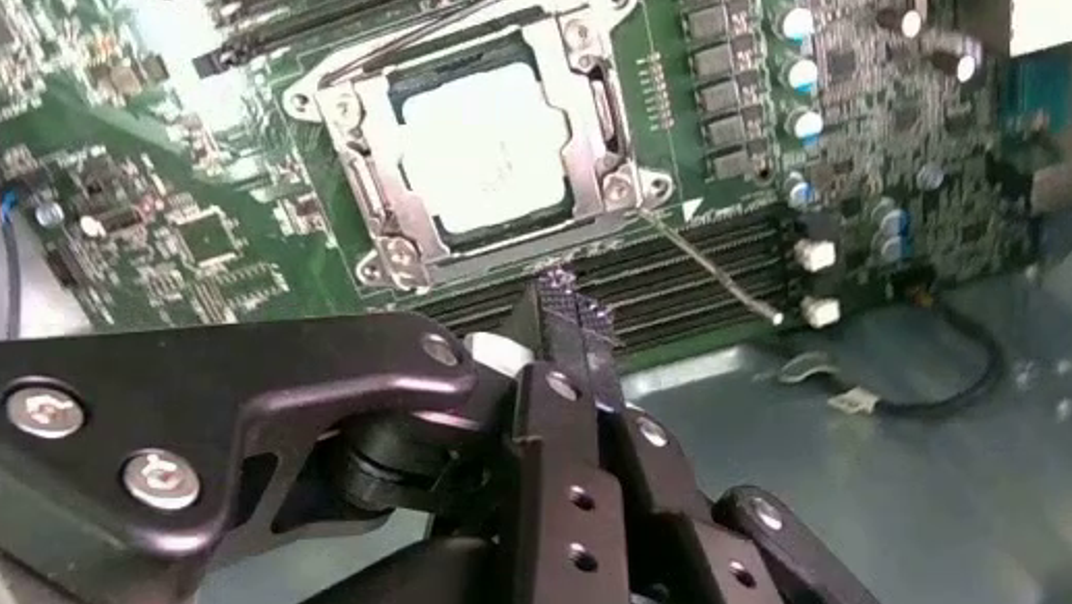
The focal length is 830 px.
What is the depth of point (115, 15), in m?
0.223
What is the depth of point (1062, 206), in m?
0.231
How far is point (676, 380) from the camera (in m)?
0.283
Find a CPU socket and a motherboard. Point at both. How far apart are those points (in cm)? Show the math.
CPU socket: pixel (475, 121), depth ~ 23.3 cm
Motherboard: pixel (268, 104), depth ~ 23.7 cm
Offset in the image plane ~ 6.0 cm
Depth offset = 23.7 - 23.3 = 0.4 cm
Total distance = sqrt(offset in the image plane**2 + depth offset**2) = sqrt(6.0**2 + 0.4**2) = 6.0 cm
